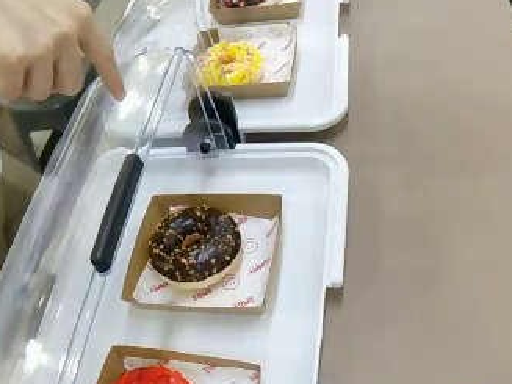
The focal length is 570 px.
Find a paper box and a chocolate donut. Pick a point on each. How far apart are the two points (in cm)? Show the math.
Paper box: pixel (245, 290), depth: about 53.3 cm
Chocolate donut: pixel (196, 240), depth: about 54.8 cm
Gap in the image plane: about 6.7 cm
Depth gap = 54.8 - 53.3 = 1.5 cm
Total distance = sqrt(gap in the image plane^2 + depth gap^2) = sqrt(6.7^2 + 1.5^2) = 6.9 cm
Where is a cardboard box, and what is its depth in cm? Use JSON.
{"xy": [252, 204], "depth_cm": 57.3}
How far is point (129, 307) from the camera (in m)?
0.535
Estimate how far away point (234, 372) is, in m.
0.487
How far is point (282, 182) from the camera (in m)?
0.606
